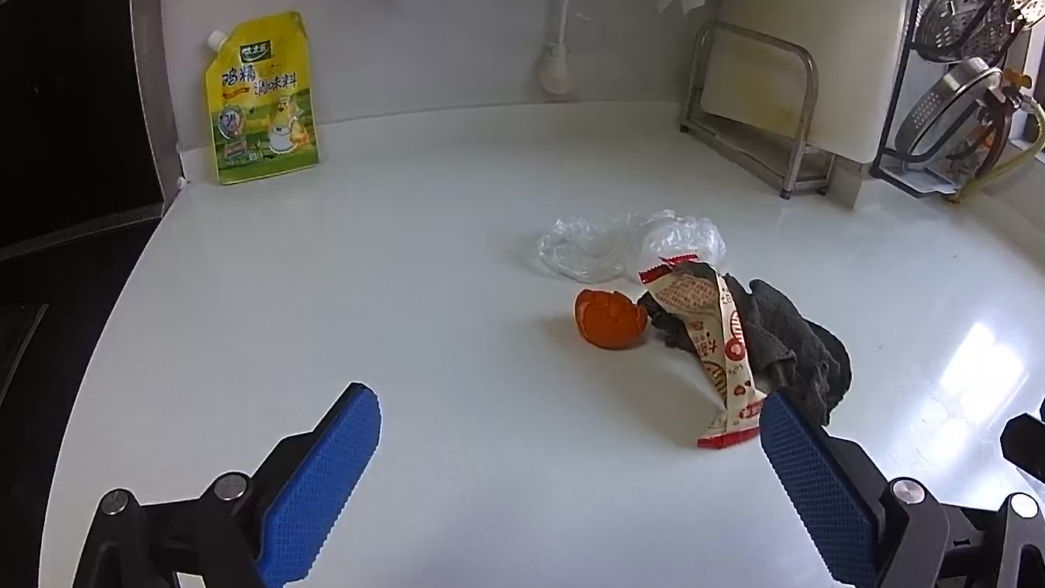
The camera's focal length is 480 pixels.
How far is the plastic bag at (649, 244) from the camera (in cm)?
35.7
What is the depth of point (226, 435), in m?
0.19
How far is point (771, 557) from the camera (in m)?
0.17
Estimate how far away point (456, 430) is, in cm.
22.2
